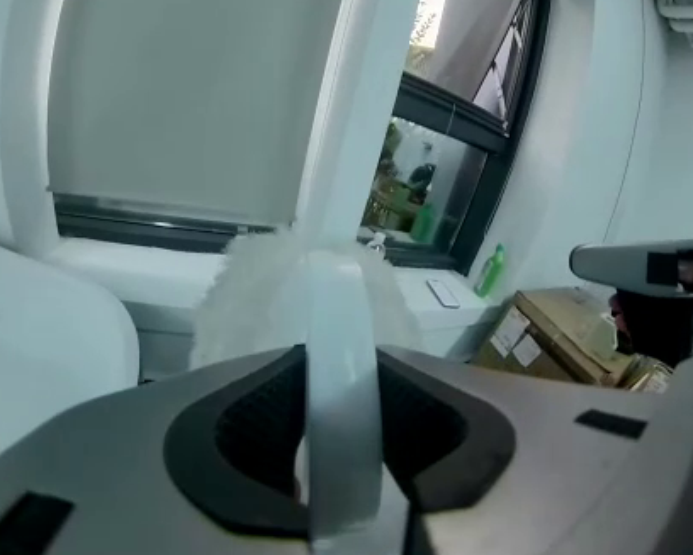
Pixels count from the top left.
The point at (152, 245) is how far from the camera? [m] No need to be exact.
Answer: about 0.69 m
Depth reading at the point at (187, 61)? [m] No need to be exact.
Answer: about 0.39 m
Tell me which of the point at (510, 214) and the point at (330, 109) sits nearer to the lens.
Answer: the point at (330, 109)
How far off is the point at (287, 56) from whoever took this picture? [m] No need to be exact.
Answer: about 0.46 m
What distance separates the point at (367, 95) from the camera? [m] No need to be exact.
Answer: about 0.42 m
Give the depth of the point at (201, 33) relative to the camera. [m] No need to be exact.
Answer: about 0.36 m
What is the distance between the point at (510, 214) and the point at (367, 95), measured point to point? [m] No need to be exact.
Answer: about 0.81 m
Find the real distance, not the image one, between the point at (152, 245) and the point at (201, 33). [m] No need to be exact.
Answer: about 0.64 m
